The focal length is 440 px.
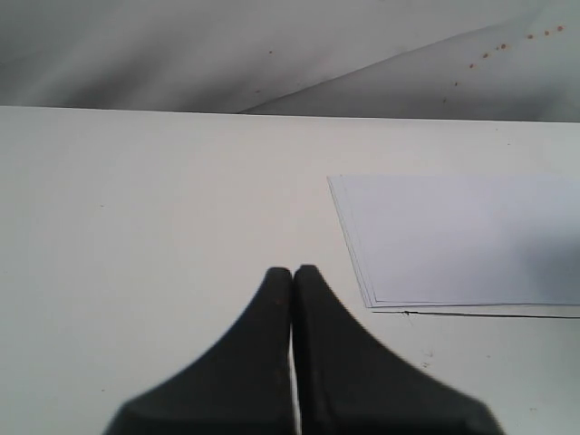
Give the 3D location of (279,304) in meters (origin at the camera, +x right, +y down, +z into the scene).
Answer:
(-0.002, 0.023, 0.093)

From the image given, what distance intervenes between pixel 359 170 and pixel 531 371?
293 mm

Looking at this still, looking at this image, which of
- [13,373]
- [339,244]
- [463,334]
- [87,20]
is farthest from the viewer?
[87,20]

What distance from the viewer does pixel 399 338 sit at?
0.350 metres

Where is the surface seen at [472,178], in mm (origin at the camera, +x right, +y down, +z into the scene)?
(229, -23, 557)

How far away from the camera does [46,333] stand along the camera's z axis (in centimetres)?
33.6

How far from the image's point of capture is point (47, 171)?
0.517 metres

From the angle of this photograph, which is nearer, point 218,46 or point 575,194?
point 575,194

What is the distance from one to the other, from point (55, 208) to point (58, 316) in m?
0.151

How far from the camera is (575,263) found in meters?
0.433

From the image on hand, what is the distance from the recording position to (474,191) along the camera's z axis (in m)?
0.533

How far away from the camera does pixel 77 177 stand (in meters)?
0.511

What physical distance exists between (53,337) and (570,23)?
0.817m

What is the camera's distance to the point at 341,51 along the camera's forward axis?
724mm

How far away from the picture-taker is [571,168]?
59.5 cm

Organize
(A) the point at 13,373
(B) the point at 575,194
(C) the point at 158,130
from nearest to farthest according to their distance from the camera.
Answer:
(A) the point at 13,373
(B) the point at 575,194
(C) the point at 158,130

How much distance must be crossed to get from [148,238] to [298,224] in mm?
149

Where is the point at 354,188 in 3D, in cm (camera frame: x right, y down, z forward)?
(7.8, -1.0, 52.5)

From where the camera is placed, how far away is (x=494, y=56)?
0.739m

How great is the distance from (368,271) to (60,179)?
1.159 ft

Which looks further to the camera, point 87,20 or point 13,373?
point 87,20

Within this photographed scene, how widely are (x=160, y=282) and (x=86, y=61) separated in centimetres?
48.2

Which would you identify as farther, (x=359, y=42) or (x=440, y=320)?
(x=359, y=42)
